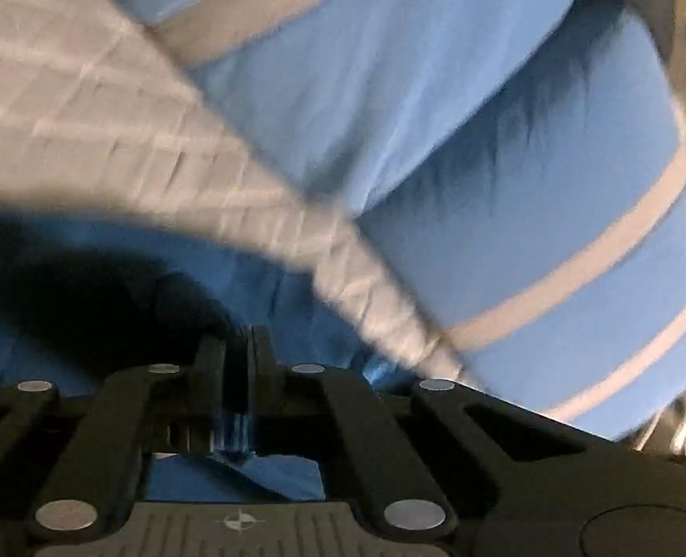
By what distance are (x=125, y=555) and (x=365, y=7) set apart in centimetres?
33.1

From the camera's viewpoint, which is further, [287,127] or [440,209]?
[440,209]

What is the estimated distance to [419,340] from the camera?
0.533 meters

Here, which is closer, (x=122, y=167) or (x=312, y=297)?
(x=122, y=167)

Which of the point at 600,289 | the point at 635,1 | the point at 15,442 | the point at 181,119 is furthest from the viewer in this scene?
the point at 600,289

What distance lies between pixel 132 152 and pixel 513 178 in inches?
11.48

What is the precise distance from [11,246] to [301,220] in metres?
0.253

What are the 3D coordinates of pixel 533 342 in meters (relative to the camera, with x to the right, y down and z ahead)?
(0.194, 0.068, 0.570)

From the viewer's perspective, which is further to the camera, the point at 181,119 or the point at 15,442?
the point at 181,119

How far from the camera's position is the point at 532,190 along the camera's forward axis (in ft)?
1.491

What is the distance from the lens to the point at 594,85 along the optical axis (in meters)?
0.415

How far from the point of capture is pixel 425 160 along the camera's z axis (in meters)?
0.445

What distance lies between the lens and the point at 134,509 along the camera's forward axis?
62mm

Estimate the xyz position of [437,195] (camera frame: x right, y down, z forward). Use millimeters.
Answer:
(75, -63, 452)

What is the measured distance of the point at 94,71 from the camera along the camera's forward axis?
0.284 metres

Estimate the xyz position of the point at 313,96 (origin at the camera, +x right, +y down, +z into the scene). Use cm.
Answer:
(-1.7, -11.5, 35.9)

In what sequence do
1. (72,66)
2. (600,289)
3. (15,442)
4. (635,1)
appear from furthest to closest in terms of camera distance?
(600,289)
(635,1)
(72,66)
(15,442)

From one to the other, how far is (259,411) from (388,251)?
395mm

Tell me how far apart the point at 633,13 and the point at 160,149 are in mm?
390

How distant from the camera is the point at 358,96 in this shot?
1.192 feet

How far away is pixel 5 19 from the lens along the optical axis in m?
0.234

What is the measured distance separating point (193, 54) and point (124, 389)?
0.297m

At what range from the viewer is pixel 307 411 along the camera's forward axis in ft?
0.323
